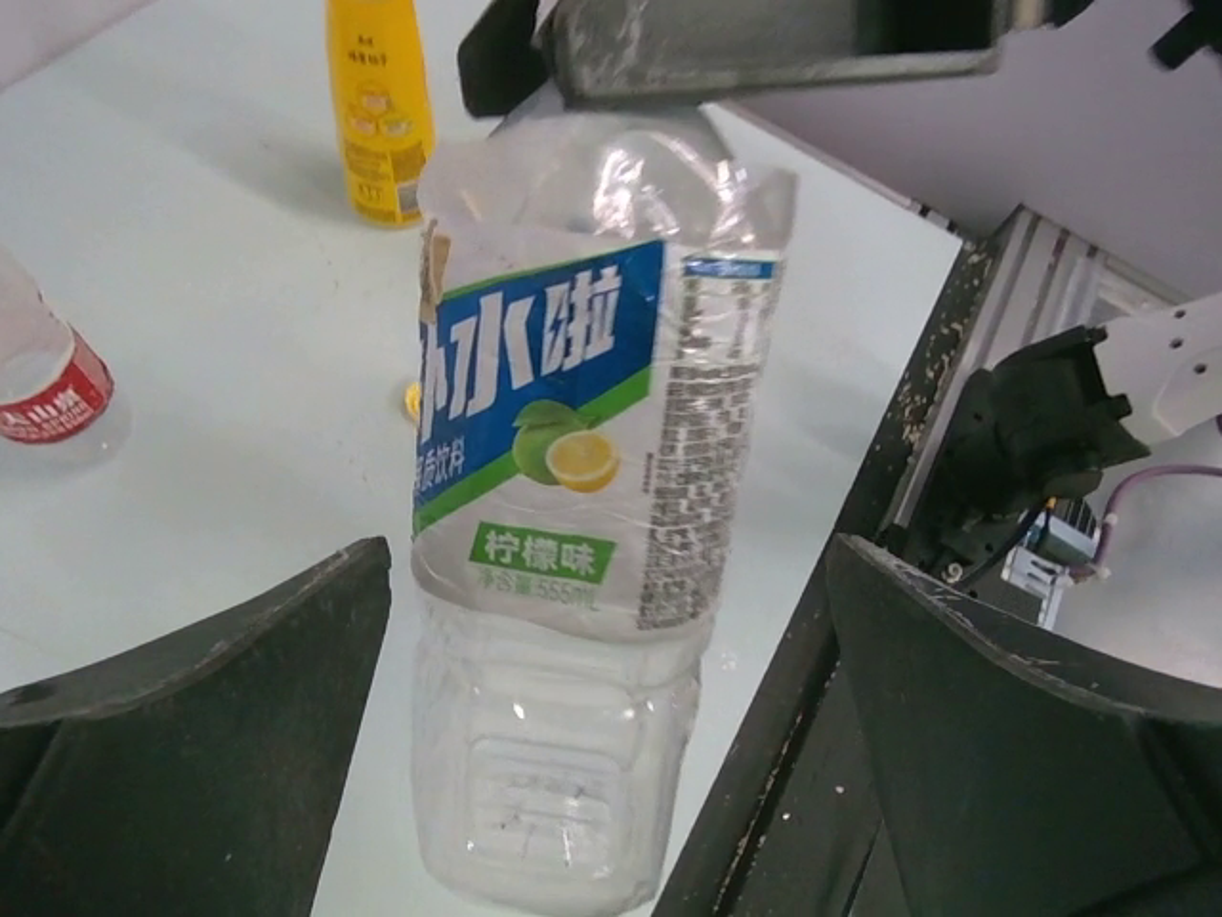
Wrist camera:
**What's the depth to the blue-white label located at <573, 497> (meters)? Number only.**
0.134

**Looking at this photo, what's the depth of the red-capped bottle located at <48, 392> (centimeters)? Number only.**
39.0

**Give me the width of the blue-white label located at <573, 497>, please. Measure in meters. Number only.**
0.061

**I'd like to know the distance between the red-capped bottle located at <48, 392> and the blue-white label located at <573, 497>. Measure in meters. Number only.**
0.391

